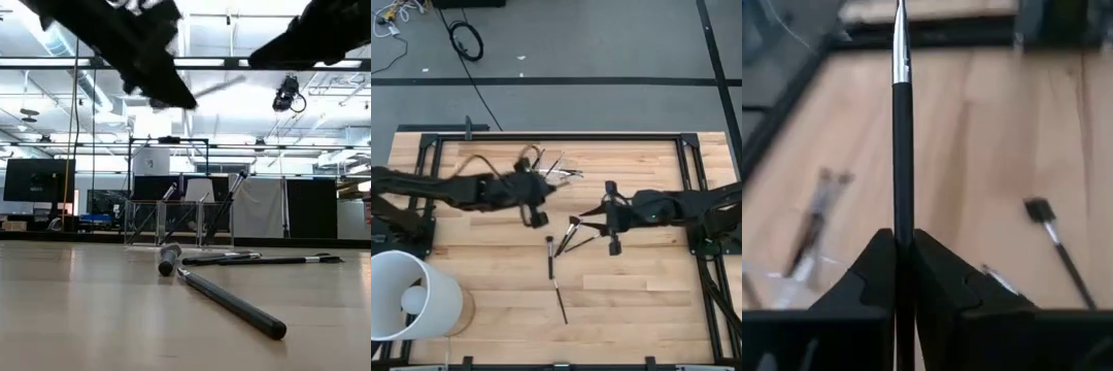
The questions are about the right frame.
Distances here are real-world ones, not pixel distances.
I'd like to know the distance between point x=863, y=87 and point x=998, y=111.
Looks like 20.3 centimetres.
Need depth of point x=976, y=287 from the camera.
Around 6.9 centimetres.
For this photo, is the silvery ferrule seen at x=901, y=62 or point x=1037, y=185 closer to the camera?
Should be the silvery ferrule seen at x=901, y=62.
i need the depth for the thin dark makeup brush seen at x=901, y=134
It's roughly 9.8 centimetres from the lens.
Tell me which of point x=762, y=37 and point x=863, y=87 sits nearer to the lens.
That's point x=863, y=87.
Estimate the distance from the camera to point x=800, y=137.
44.6 centimetres, roughly.
